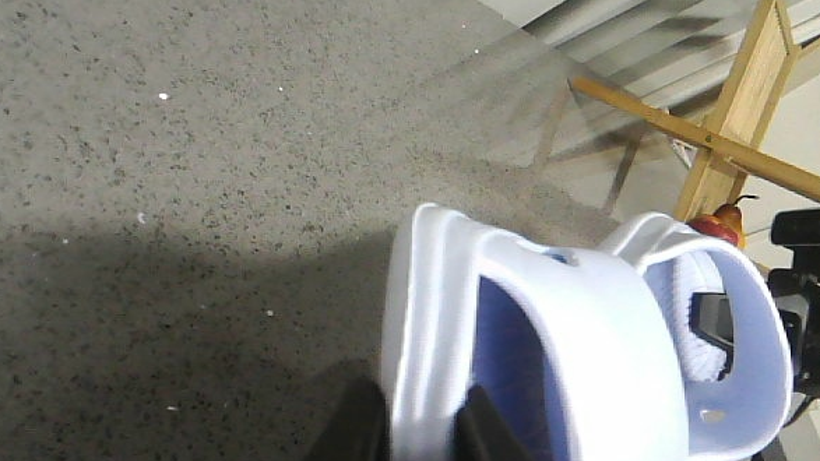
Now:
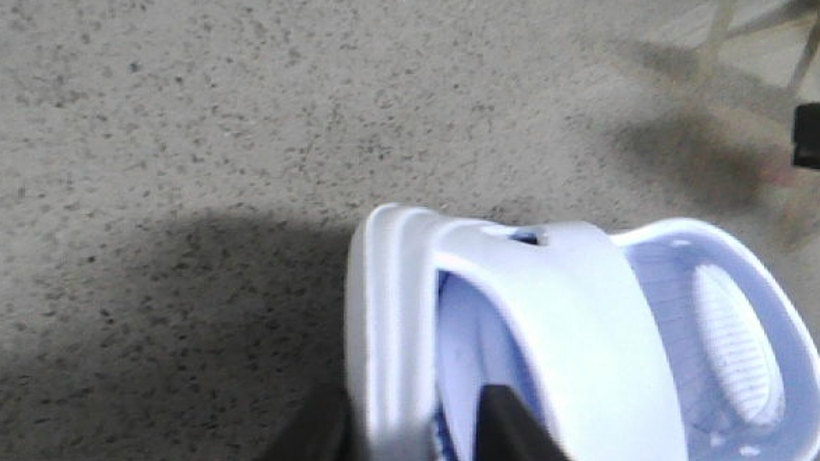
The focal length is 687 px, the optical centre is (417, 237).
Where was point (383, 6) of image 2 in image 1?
[222, 129]
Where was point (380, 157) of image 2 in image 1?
[210, 274]
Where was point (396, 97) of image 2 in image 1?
[230, 215]
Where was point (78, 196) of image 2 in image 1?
out of view
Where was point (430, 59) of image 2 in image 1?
[267, 180]
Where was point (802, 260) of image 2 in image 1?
hidden
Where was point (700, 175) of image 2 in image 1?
hidden
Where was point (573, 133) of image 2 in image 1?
hidden
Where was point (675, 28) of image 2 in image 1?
[501, 156]
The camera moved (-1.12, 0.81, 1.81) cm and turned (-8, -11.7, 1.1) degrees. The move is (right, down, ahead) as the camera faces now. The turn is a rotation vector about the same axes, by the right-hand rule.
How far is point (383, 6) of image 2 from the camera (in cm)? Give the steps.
Match in image 1: (222, 129)
Lens distortion: small
Without the rotation = (222, 129) rotated by (8, 11.7, -1.1) degrees = (361, 36)
Disparity in y = 36 - 6 = 30 px
Pixels from centre = 36 - 237 = -201 px
Depth = (focal length × move down - pixels from centre × move ahead) / disparity = (687 × 0.81 - (-201) × 1.81) / 30 = (556.47 - (-363.81)) / 30 = 920.28 / 30 = 30.7 cm
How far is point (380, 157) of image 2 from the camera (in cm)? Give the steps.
Match in image 1: (210, 274)
Lens distortion: small
Without the rotation = (210, 274) rotated by (8, 11.7, -1.1) degrees = (356, 181)
Disparity in x = 356 - 380 = -24 px
Pixels from centre = 356 - 417 = -61 px
Depth = (focal length × move right - pixels from centre × move ahead) / disparity = (687 × (-1.12) - (-61) × 1.81) / (-24) = (-769.44 - (-110.41)) / (-24) = -659.03 / (-24) = 27.5 cm
